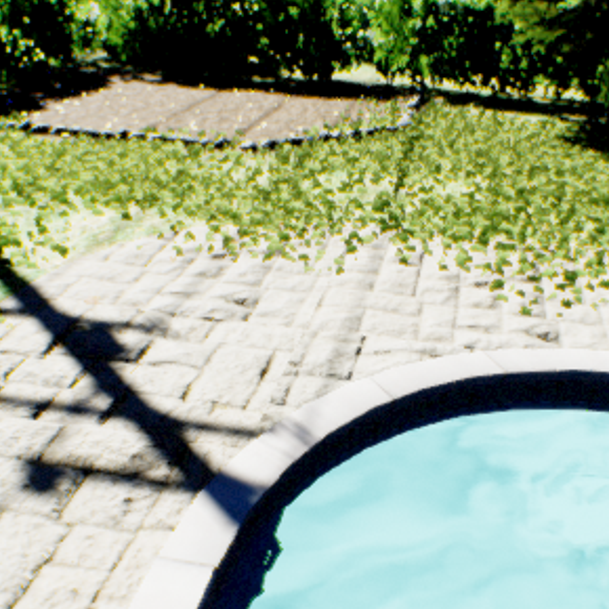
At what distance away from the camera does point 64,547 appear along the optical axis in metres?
3.33

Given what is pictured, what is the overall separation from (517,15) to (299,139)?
14.4 feet

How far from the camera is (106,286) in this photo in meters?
6.05

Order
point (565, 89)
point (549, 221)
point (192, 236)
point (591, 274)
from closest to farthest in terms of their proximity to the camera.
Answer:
1. point (591, 274)
2. point (192, 236)
3. point (549, 221)
4. point (565, 89)

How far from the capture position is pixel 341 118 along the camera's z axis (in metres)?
12.3

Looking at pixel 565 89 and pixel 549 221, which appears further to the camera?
pixel 565 89

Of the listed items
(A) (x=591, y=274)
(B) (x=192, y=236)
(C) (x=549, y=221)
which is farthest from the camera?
(C) (x=549, y=221)

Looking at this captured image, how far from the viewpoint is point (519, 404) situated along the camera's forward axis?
194 inches

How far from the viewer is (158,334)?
17.3ft

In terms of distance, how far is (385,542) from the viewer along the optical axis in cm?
515

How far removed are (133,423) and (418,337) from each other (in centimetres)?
227

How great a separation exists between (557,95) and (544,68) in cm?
59

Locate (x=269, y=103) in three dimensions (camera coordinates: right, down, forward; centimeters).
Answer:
(-58, -364, 1322)

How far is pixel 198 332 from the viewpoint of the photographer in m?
5.32

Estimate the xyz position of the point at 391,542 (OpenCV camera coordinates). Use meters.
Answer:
(0.71, 1.94, 5.21)

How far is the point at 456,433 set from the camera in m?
4.97

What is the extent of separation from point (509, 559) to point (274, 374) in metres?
2.89

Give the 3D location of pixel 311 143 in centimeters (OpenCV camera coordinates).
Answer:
(16, -233, 1048)

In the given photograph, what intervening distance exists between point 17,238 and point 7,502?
3904mm

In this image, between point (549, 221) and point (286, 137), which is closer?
point (549, 221)

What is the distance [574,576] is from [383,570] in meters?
1.89

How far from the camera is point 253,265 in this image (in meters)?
6.48
